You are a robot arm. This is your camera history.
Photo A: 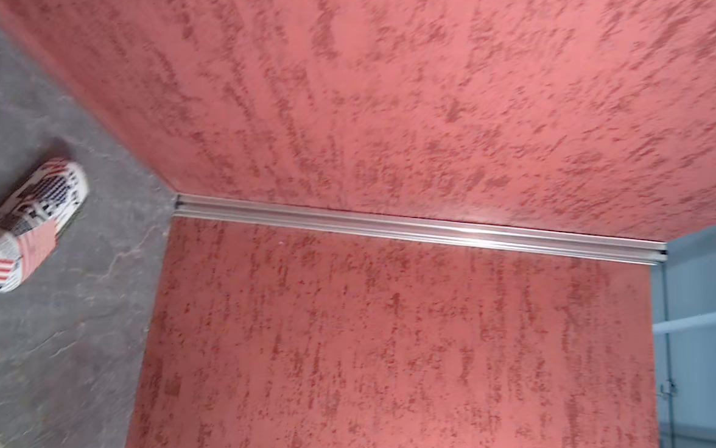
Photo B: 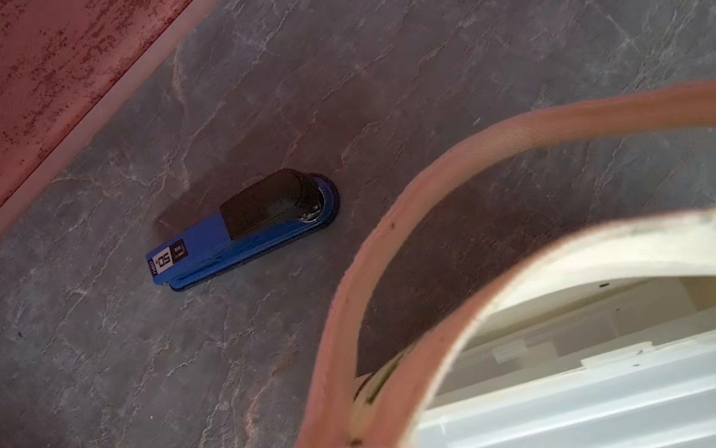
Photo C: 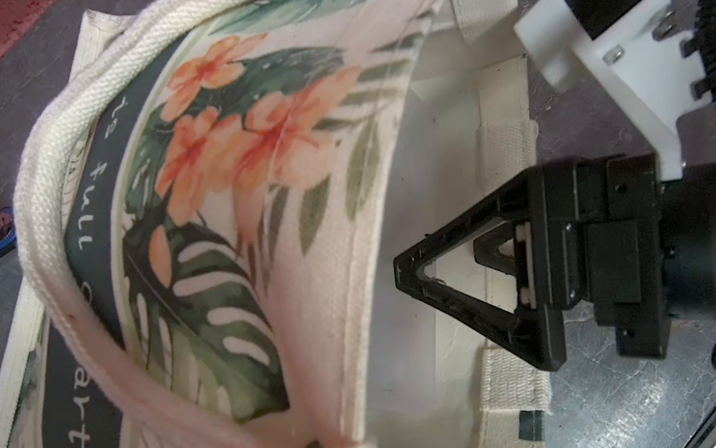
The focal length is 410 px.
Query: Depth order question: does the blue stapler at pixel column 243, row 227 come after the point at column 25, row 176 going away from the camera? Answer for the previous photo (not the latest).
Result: No
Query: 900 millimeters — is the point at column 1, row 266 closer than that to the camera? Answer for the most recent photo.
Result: Yes
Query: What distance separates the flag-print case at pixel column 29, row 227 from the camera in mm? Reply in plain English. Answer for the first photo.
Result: Roughly 400 millimeters.
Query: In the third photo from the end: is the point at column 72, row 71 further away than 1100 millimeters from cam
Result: No
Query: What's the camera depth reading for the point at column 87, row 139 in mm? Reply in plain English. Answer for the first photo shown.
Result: It's 533 millimeters away.
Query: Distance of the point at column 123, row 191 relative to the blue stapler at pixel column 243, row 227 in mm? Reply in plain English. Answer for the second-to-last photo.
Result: Straight line: 151 millimeters.
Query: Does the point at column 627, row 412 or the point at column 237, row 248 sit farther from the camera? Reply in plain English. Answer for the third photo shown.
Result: The point at column 627, row 412, by depth.
